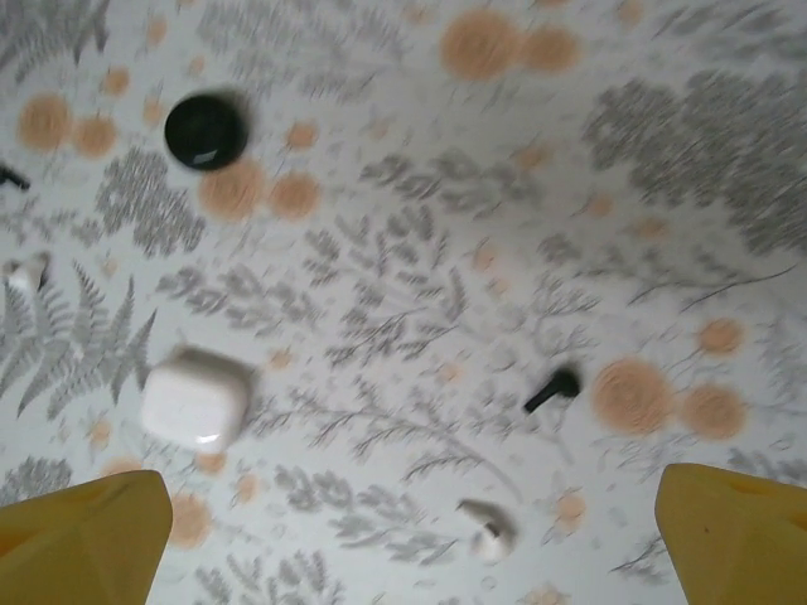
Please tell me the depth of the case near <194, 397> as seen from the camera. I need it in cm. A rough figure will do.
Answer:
28
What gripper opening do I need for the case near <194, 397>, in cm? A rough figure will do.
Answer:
6
